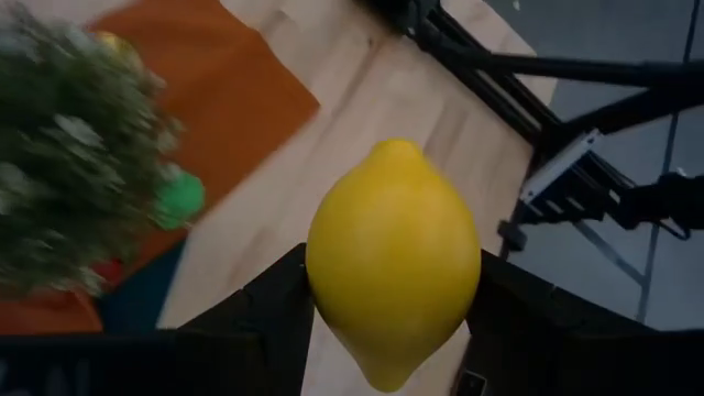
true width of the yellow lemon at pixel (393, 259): 2 inches
